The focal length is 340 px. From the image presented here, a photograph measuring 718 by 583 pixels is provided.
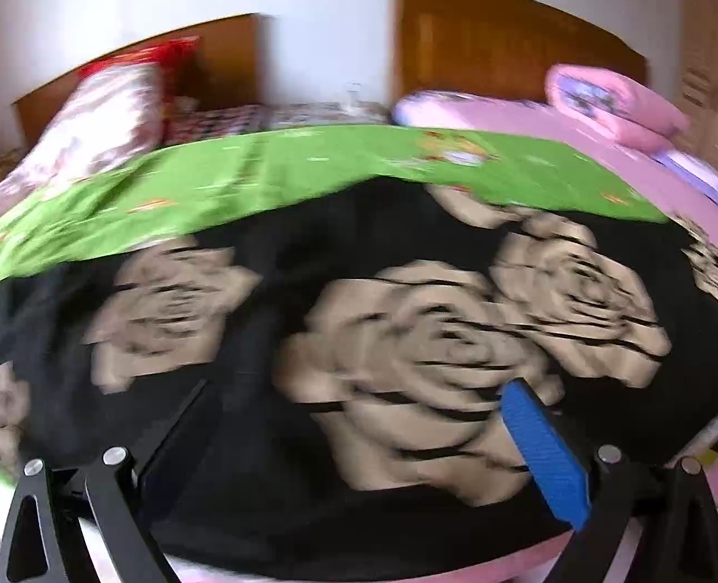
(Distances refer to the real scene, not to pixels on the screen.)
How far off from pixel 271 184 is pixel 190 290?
0.172 m

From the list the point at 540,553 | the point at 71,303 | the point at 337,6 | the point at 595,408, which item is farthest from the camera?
the point at 337,6

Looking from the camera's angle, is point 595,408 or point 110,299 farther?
point 110,299

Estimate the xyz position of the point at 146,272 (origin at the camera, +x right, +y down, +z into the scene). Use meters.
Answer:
(-0.162, -0.015, 0.225)

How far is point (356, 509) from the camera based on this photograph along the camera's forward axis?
12.0 centimetres

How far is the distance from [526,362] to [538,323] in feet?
0.129

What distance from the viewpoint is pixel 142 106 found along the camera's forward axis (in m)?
0.854

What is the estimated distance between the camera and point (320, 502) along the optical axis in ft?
0.399

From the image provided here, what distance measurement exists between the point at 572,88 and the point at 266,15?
1422 mm

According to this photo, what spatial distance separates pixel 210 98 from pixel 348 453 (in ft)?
5.372

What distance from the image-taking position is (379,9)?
1.153m

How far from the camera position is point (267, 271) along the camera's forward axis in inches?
8.83

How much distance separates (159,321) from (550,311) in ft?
0.838

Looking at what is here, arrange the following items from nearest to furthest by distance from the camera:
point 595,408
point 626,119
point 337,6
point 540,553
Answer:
point 540,553
point 595,408
point 626,119
point 337,6

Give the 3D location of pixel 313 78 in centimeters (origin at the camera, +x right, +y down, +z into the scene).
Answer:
(-21.2, -98.5, 135.7)

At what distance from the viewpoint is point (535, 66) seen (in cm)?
125.1

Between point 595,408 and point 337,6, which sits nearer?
point 595,408

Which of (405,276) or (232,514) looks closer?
(232,514)

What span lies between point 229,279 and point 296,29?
151.0cm

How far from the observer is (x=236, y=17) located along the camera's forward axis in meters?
1.053

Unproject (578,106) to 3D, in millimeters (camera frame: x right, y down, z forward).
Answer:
(988, -833, 1135)

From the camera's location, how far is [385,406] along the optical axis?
0.157m

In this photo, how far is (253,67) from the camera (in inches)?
48.86
